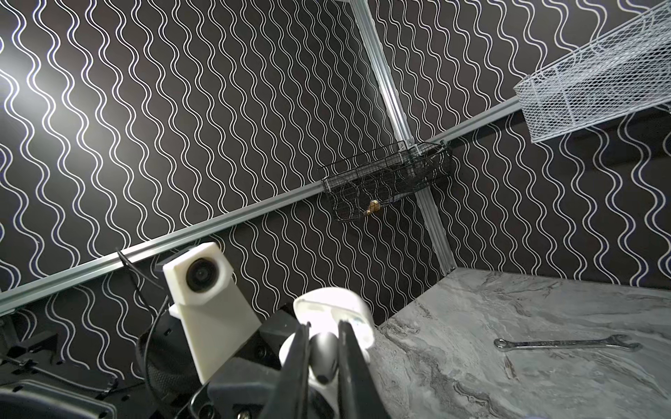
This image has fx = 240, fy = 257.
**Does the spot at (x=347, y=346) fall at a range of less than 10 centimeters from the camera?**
yes

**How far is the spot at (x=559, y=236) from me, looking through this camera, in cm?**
That's 55 centimeters.

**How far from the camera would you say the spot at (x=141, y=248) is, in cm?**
The camera is 47 centimeters from the spot at (x=141, y=248).

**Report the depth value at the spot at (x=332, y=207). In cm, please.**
Close to 69 centimeters.

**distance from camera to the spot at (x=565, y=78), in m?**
Its depth is about 0.41 meters.

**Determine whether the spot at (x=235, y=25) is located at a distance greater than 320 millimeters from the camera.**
yes

